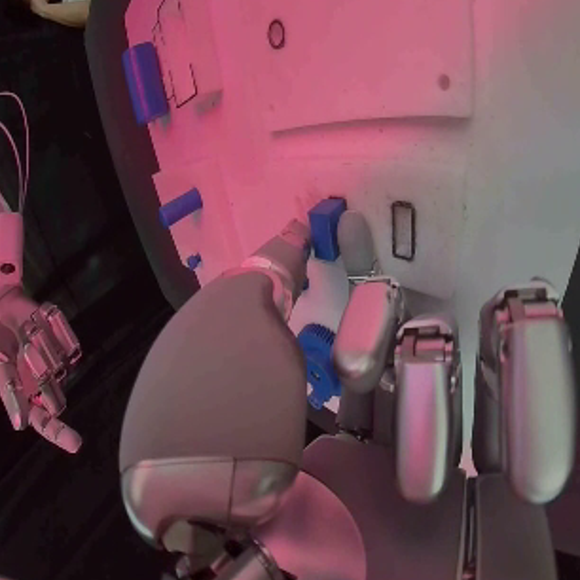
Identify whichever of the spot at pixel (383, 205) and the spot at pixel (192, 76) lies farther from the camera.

The spot at pixel (192, 76).

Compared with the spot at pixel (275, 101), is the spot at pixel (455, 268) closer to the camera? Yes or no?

Yes.

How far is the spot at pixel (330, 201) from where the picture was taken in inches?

5.0 inches.

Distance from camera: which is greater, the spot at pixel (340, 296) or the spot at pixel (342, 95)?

The spot at pixel (340, 296).

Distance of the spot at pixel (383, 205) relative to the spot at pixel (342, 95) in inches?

1.8 inches.

